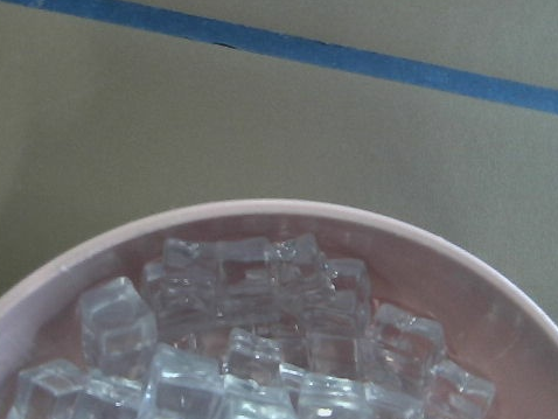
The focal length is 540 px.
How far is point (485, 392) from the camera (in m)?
0.181
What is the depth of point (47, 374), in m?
0.185
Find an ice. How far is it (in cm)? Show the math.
Location: (119, 329)
Opposite edges: (113, 279), (123, 376)
Size in the image = sqrt((123 - 113)^2 + (376 - 279)^2) = 98 px
True size: about 3.3 cm
Distance from the camera = focal length * true size / size in the image = 540 * 3.3 / 98 = 18.2 cm
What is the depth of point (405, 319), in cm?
19.3
